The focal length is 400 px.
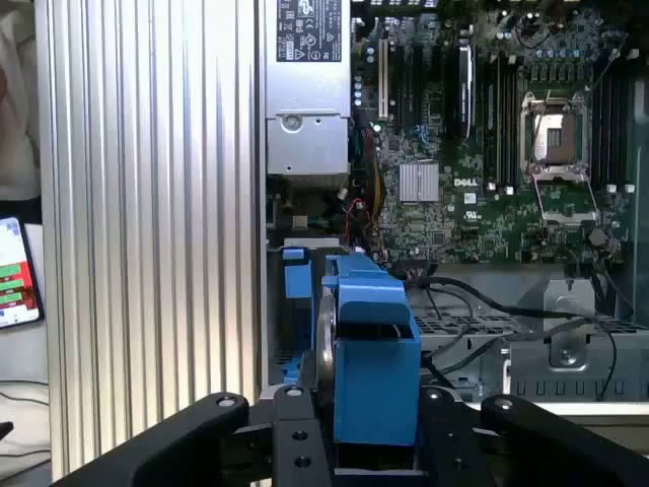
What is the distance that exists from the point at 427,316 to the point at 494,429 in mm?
372

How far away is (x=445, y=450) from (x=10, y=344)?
69.9 centimetres

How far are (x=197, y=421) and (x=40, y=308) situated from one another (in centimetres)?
61.2

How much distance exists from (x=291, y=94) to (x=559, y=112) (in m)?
0.324

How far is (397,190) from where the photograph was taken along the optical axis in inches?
17.89

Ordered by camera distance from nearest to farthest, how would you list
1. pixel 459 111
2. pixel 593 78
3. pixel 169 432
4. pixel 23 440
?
1. pixel 169 432
2. pixel 459 111
3. pixel 593 78
4. pixel 23 440

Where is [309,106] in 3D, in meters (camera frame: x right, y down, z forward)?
(-0.012, -0.110, 0.310)

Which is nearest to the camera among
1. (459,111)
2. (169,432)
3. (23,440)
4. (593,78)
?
(169,432)

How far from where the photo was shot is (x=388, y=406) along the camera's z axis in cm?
10.8

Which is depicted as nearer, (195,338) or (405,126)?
(405,126)

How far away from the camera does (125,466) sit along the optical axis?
82 millimetres

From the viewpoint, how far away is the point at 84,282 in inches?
19.24

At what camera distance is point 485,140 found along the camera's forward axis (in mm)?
447

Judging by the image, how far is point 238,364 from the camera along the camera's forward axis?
49.2 cm

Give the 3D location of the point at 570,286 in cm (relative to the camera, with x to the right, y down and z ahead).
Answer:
(23.3, 3.6, 37.9)

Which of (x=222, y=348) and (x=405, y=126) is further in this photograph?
(x=222, y=348)

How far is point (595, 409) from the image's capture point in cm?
32.0

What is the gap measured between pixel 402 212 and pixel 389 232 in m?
0.027

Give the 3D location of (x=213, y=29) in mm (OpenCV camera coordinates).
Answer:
(-132, -257, 468)

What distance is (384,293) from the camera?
11.7cm

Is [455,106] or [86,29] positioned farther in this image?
[86,29]

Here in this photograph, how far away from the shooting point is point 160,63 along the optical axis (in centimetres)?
47.0

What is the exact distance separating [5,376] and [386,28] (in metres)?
0.703
